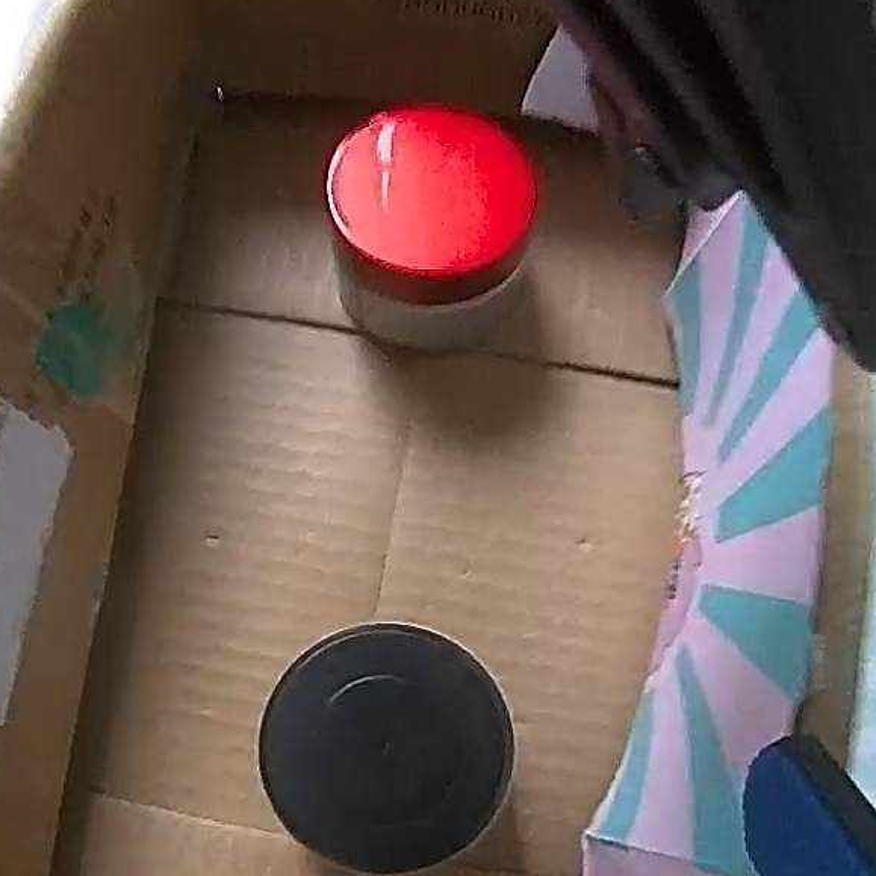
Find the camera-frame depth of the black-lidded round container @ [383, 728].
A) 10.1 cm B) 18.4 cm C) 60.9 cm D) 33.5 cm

B) 18.4 cm

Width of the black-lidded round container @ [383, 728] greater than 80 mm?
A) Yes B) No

B) No

